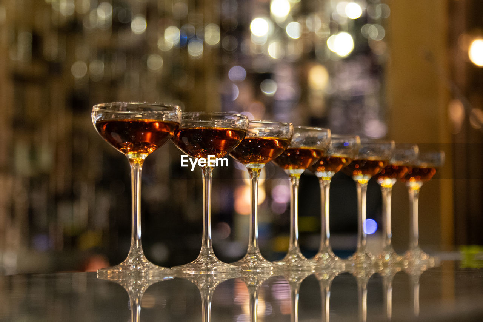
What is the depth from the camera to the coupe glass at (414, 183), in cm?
155.4
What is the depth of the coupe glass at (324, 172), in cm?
142.4
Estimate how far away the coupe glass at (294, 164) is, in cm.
137.8
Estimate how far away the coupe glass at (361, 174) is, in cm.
146.1
